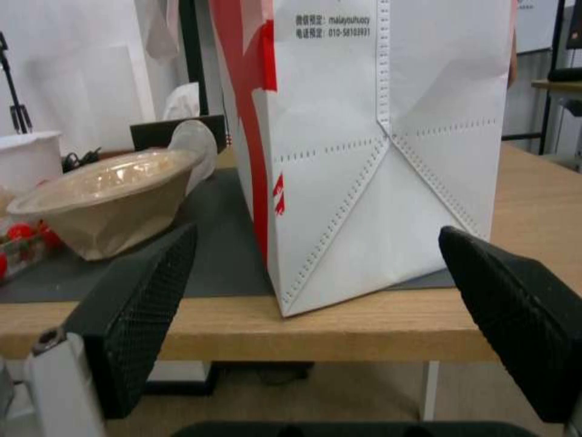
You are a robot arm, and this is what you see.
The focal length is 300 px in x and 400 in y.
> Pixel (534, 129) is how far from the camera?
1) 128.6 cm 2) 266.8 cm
2)
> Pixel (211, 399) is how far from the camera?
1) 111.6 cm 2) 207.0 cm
1)
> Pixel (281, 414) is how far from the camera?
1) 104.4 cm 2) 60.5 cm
1)
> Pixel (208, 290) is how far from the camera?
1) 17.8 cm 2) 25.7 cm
2)
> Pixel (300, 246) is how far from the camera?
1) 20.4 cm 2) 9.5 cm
1)
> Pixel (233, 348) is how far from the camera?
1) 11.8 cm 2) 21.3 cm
2)
